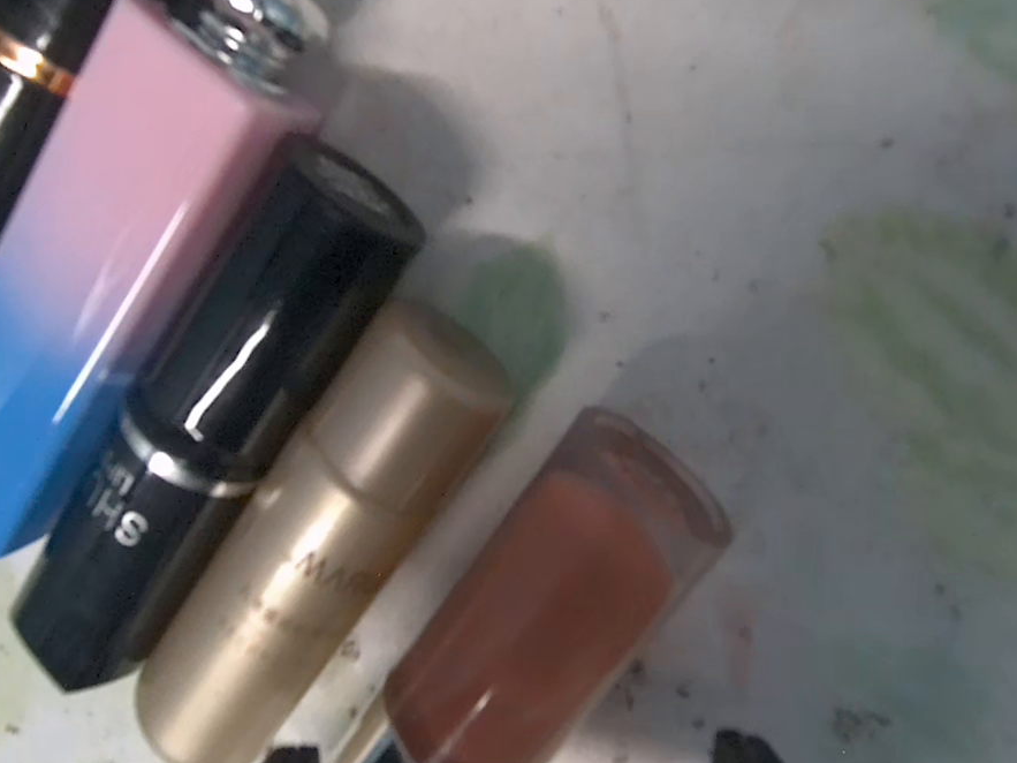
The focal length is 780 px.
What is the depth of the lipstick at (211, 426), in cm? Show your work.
Real size ~ 1.8 cm
Edges: (138, 379), (269, 464)
Size in pixels = sqrt((269 - 138)**2 + (464 - 379)**2) = 156 px
Depth = focal length * real size / size in pixels = 780 * 1.8 / 156 = 9.0 cm
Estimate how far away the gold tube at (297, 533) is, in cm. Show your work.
Real size ~ 1.9 cm
Edges: (251, 501), (377, 589)
Size in pixels = sqrt((377 - 251)**2 + (589 - 501)**2) = 154 px
Depth = focal length * real size / size in pixels = 780 * 1.9 / 154 = 9.6 cm
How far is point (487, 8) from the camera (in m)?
0.096
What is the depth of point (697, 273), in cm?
9.7
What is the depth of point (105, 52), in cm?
8.6
